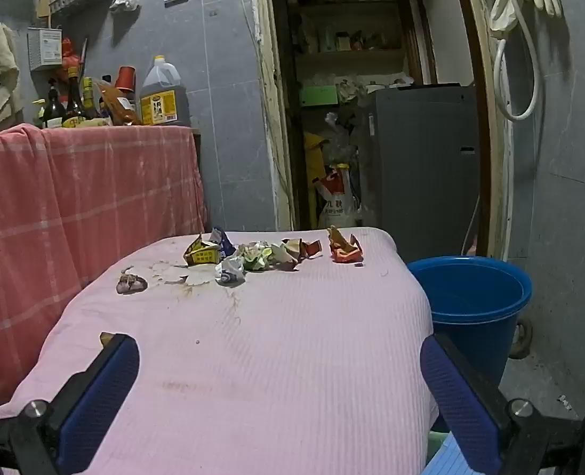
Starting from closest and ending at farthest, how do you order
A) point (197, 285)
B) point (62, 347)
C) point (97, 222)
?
point (62, 347), point (197, 285), point (97, 222)

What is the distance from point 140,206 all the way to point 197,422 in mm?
534

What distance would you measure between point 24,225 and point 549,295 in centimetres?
124.9

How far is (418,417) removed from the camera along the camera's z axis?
0.196m

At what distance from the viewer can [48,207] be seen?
0.362m

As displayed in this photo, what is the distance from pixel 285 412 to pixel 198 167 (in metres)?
0.892

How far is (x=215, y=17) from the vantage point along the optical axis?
82.8cm

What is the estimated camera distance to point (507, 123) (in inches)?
32.34

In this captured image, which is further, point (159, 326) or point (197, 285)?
point (197, 285)

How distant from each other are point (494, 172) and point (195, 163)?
930mm

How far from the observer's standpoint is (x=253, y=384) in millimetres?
223

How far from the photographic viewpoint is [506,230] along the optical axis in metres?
0.918

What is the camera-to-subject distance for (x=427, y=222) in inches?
51.80

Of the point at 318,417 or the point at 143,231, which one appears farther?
the point at 143,231

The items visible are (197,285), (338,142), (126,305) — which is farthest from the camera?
(338,142)

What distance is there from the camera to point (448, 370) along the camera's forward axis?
8.9cm

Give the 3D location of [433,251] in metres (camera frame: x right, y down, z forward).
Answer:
(0.624, 0.061, 1.354)

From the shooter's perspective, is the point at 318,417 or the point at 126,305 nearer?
the point at 318,417

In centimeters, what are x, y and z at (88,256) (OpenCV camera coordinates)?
(-33.6, 2.9, 46.7)

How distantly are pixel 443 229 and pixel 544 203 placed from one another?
53.8 centimetres

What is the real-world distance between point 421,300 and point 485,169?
877 mm

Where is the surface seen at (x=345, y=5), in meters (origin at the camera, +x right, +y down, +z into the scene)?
(0.393, -1.616, 1.849)

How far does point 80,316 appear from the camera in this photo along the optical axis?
1.069 ft
